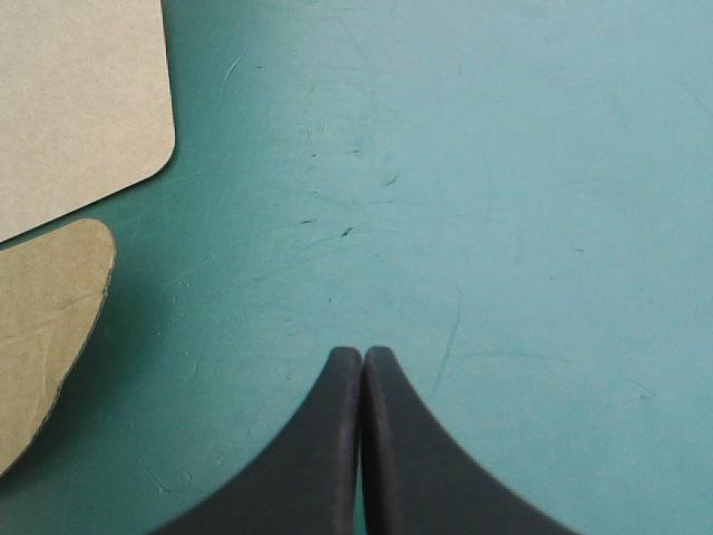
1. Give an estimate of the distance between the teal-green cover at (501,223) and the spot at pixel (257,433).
about 13.3 cm
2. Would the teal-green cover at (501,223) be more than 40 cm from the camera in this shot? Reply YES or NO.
NO
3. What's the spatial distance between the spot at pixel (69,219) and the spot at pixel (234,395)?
about 10.8 cm
